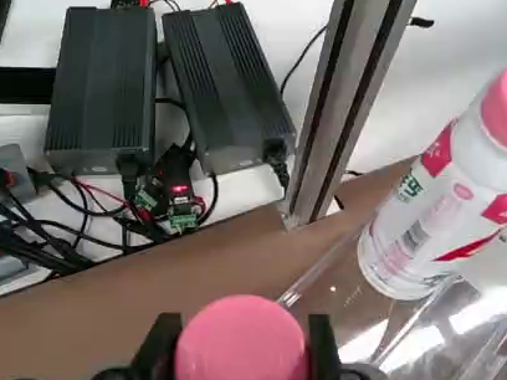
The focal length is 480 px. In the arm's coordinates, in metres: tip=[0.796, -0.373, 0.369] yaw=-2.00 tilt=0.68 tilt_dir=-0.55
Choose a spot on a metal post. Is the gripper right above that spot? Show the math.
Metal post: at (370, 26)
Where the gripper would land: (246, 338)
Error right in the image ≈ 0.074 m
Error up in the image ≈ 0.204 m
Image right, in the arm's axes = (cos(yaw), sin(yaw)) = (cos(-2.00), sin(-2.00)) = (-0.416, -0.909)
Image up, in the arm's axes = (-sin(yaw), cos(yaw)) = (0.909, -0.416)
Move = error right × image right + error up × image up = 0.074 × (-0.416, -0.909) + 0.204 × (0.909, -0.416) = (0.155, -0.152) m
New position = tip + move = (0.796, -0.373) + (0.155, -0.152) = (0.951, -0.525) m
Length of the move = √(0.155² + (-0.152)²) = 0.217 m
Lined up (within 0.02 m)? 0.217 ≥ 0.02, so no
